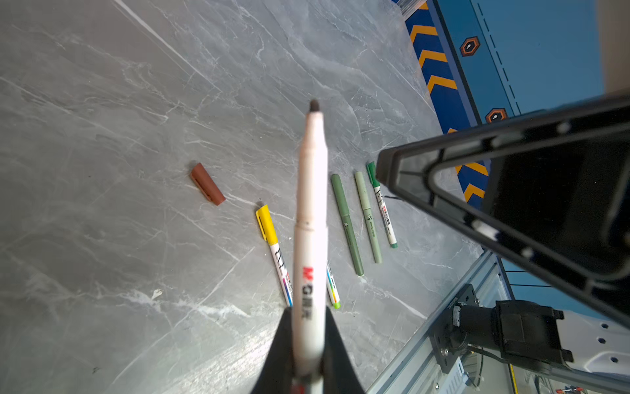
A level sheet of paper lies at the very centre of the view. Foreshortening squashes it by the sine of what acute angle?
50 degrees
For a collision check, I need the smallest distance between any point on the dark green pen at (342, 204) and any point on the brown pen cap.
6.2 inches
